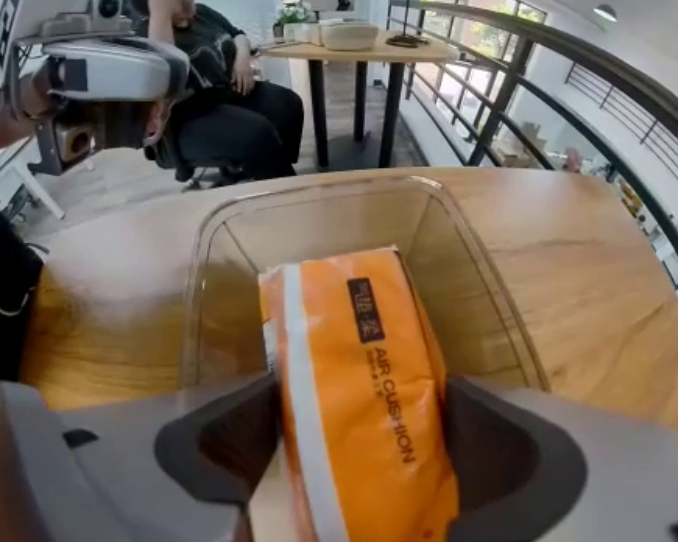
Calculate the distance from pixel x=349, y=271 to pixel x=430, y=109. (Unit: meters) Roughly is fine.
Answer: 2.04 meters.
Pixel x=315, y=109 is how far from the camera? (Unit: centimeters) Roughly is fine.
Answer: 115 centimeters.
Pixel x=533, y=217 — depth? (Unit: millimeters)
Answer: 237 millimeters.
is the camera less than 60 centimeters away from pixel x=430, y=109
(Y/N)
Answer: N.
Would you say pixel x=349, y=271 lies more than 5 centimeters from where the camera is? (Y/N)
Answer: Y.
